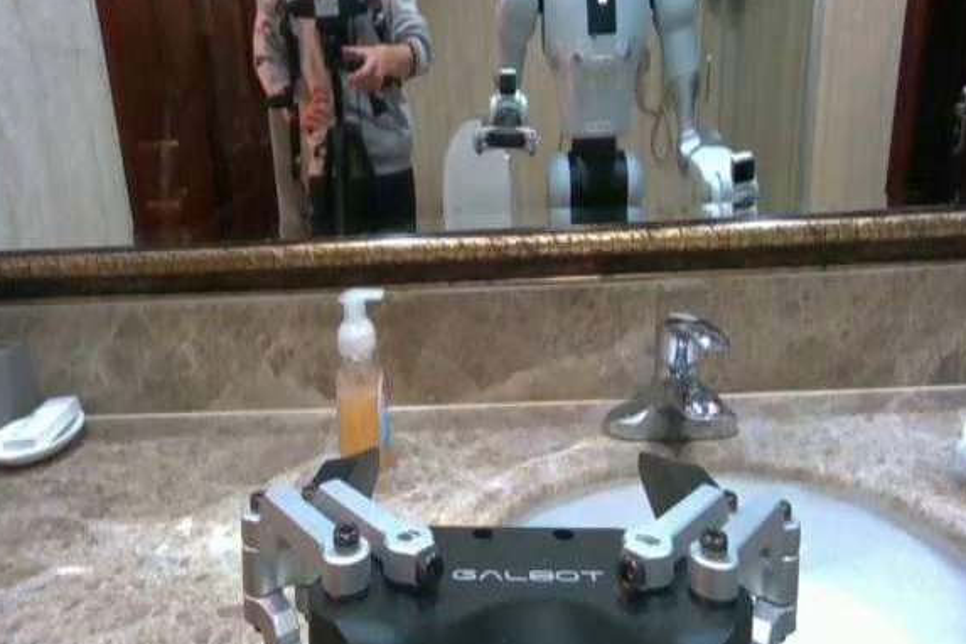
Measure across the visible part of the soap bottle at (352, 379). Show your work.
True size ≈ 4.3 cm
Edges: (336, 381), (383, 378)
Size in the image = √((383 - 336)² + (381 - 378)²) = 47 px
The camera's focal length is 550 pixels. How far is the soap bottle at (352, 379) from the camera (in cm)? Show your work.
Depth = focal length × true size / size in the image = 550 × 4.3 / 47 = 50.3 cm
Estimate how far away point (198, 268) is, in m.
0.578
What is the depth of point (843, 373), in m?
0.587
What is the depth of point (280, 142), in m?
1.677
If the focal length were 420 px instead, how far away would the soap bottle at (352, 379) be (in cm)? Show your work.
Depth = focal length × true size / size in the image = 420 × 4.3 / 47 = 38.4 cm
